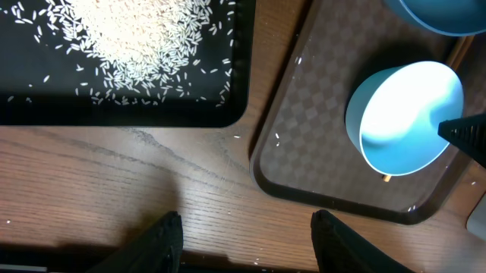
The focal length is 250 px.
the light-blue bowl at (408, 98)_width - 4.7 inches.
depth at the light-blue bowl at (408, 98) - 10.9 inches.
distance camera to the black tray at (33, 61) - 8.0 inches.
